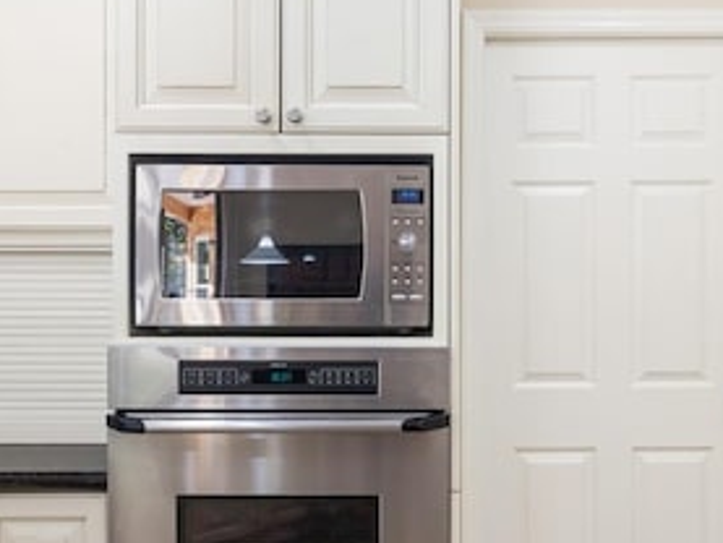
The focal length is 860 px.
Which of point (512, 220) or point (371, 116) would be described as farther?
point (512, 220)

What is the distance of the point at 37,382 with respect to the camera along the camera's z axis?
2315 millimetres

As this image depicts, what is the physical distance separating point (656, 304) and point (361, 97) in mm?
1263

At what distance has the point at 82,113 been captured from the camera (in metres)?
2.15

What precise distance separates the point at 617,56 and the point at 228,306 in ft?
5.00

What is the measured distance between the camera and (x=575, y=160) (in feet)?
8.65

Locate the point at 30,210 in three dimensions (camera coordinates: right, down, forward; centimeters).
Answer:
(-80, -15, 216)

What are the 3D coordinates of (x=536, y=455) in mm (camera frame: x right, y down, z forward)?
(542, 569, 2615)

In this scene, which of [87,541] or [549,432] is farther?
[549,432]

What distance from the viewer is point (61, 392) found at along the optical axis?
7.60 feet

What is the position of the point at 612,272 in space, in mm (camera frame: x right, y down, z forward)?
(771, 6, 2610)

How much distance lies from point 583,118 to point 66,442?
1758 mm

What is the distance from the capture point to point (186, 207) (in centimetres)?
186

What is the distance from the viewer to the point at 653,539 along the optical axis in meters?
2.58

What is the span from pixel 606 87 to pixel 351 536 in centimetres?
160

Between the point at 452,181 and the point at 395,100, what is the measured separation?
21 centimetres

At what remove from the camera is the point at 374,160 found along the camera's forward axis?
185 cm

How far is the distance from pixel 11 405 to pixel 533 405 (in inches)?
58.2

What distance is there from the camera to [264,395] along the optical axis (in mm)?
1829

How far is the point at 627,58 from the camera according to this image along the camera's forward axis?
2.64 metres

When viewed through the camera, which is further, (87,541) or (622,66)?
(622,66)
